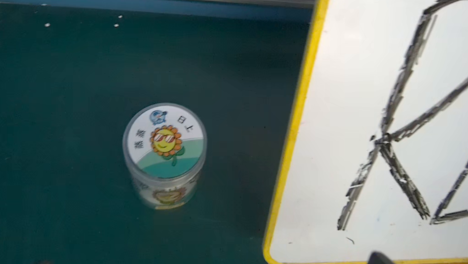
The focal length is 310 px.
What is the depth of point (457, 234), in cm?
28.2
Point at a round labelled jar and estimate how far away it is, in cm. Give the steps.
Pixel: (164, 135)
Endpoints: (124, 156), (205, 156)
Size in pixels = 205 − 124 = 81 px
Physical size ≈ 7.6 cm
Depth = focal length × physical size ÷ size in pixels = 310 × 7.6 ÷ 81 = 29.1 cm
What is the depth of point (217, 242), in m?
0.34
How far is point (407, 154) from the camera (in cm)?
23.6
